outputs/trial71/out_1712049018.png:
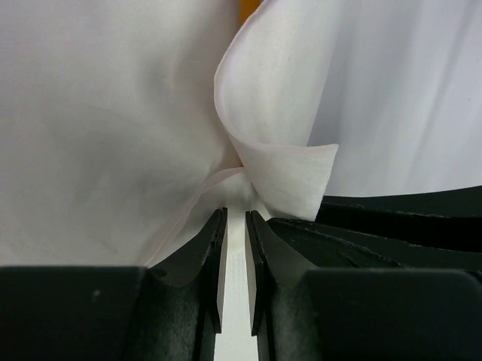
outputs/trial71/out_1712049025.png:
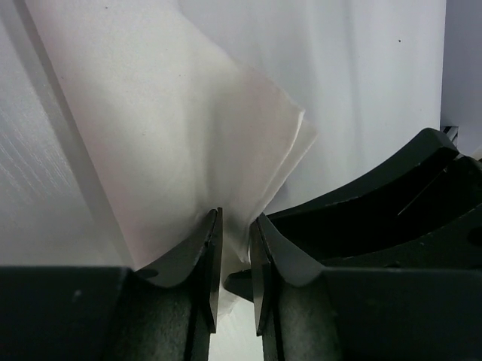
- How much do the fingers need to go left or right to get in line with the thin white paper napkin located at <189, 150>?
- Left: 2.1 centimeters
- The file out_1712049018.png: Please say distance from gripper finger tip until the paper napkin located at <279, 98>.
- 6.2 centimeters
